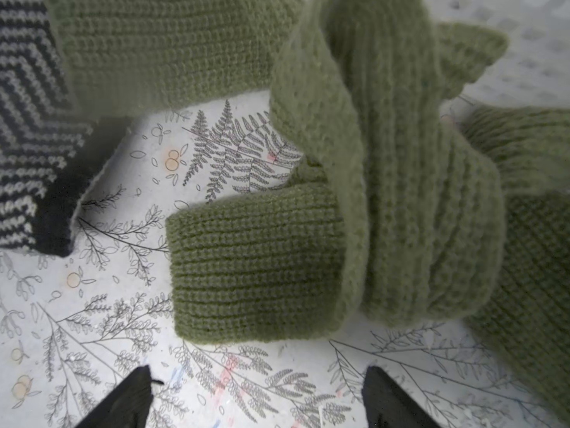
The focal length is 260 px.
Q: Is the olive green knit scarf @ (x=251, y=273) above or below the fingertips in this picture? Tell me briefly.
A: In the picture, the olive green knit scarf @ (x=251, y=273) is above the fingertips.
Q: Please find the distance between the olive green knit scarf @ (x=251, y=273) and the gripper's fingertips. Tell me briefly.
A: Around 58mm, I'd say.
